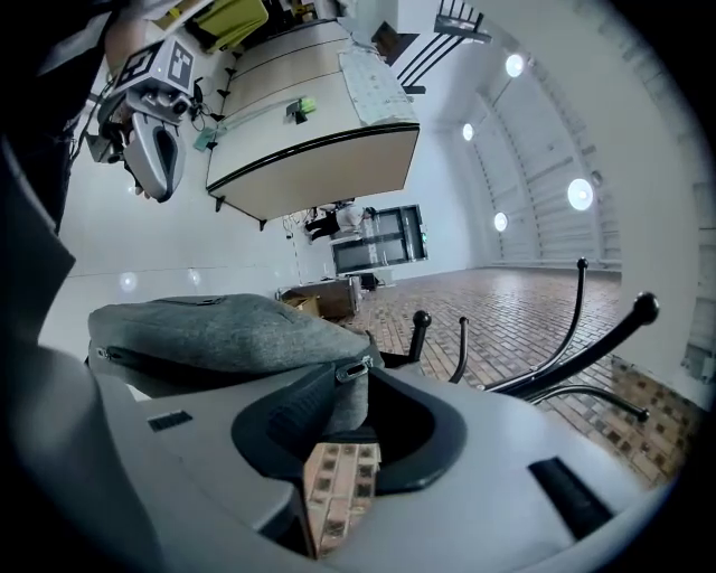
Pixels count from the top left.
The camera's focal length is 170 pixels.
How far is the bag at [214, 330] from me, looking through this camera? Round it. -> 9 cm.
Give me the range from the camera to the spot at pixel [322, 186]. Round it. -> 136 cm.
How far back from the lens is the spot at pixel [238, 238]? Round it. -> 138 cm.
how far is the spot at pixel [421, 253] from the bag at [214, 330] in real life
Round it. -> 418 cm.
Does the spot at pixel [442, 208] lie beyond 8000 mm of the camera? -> No.
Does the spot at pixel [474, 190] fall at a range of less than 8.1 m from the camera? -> Yes.
